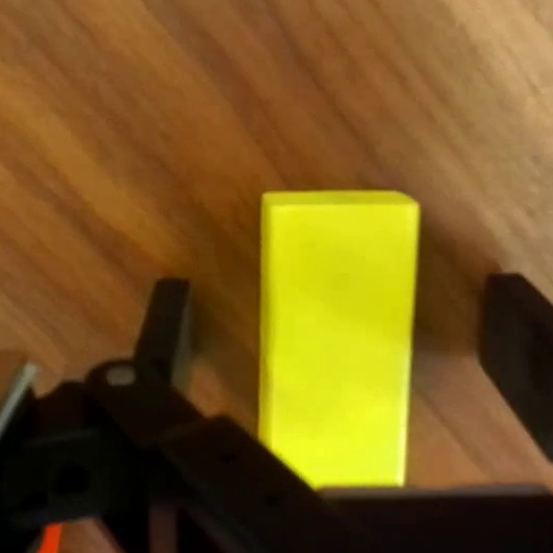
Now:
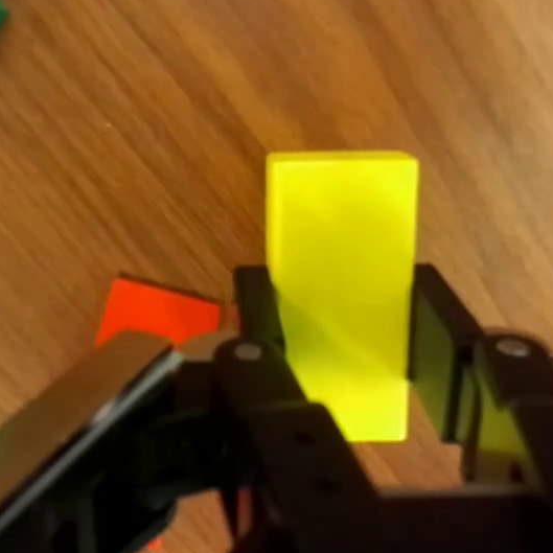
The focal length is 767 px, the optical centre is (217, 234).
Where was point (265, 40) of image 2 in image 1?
[95, 96]
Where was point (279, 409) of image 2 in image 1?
on the gripper
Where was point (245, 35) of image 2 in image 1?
[70, 92]
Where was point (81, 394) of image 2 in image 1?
on the gripper
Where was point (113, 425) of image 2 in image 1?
on the gripper
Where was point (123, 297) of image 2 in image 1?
out of view
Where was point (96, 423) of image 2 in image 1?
on the gripper
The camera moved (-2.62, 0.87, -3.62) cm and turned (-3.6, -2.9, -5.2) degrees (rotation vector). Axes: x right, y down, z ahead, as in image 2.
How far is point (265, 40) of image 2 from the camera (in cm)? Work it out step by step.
Match in image 1: (95, 96)
Lens distortion: small
With the camera's turn undone = (95, 96) rotated by (3.6, 2.9, 5.2) degrees = (148, 38)
Shift in x = 148 − 265 = -117 px
Pixels from centre = 148 − 217 = -69 px
Depth = (focal length × move right − pixels from centre × move ahead) / shift = (767 × (-2.62) − (-69) × (-3.62)) / (-117) = (-2009.54 − 249.78) / (-117) = -2259.32 / (-117) = 19.3 cm
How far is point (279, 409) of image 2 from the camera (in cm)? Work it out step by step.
Match in image 1: it moves with the camera, so can't triangulate
Depth by eye ≈ 10.3 cm
